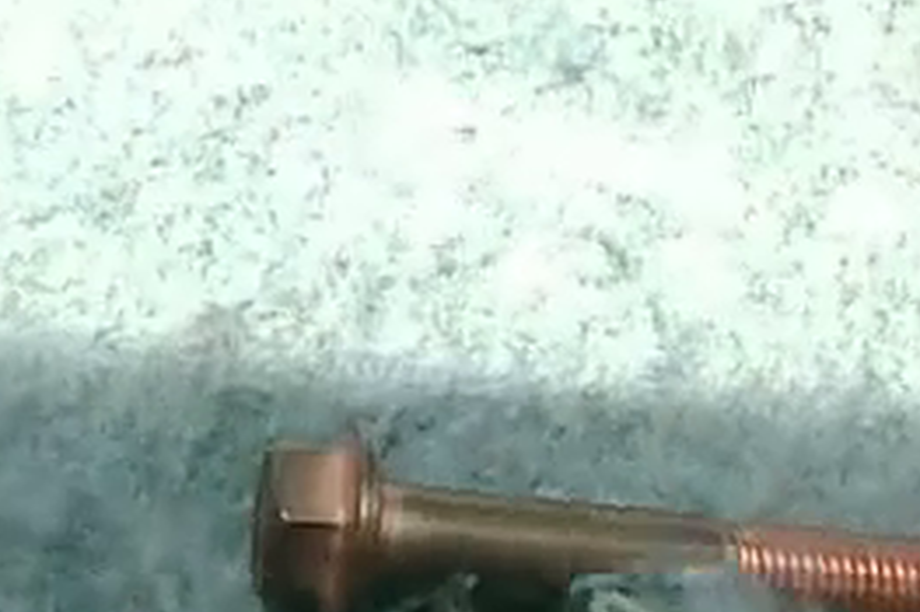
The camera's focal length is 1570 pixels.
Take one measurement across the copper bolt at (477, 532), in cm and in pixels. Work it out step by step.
Physical size ≈ 6.2 cm
Endpoints: (253, 531), (855, 534)
Size in pixels = √((855 - 253)² + (534 - 531)²) = 602 px
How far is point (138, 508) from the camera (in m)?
0.15
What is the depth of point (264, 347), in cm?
15.7
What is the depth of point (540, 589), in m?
0.16
